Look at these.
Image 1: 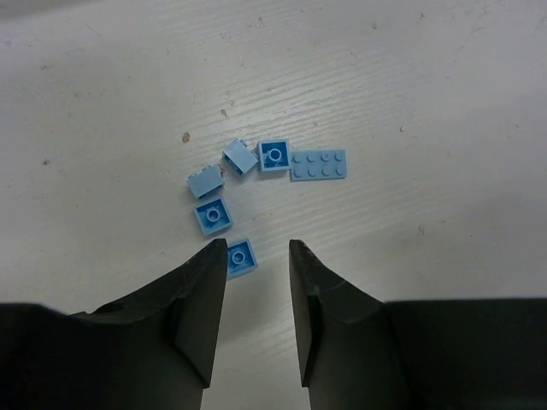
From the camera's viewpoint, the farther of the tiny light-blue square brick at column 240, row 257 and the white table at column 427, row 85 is the white table.
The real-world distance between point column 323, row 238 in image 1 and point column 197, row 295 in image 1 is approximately 0.108 m.
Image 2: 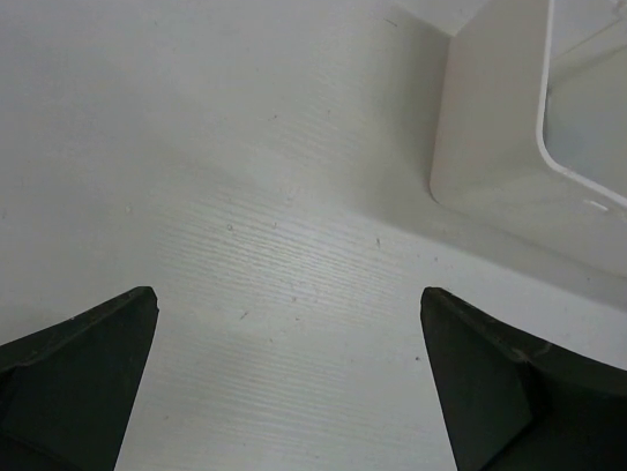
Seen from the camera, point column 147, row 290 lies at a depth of 0.143 m.
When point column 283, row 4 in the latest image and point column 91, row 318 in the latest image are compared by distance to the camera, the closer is point column 91, row 318 in the latest image.
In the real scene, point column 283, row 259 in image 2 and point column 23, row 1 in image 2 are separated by 0.170 m, point to point.
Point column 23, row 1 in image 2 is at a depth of 0.207 m.
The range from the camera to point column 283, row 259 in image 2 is 0.240 m.
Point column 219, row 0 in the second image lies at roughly 0.249 m from the camera.
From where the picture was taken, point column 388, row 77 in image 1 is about 0.199 m away.
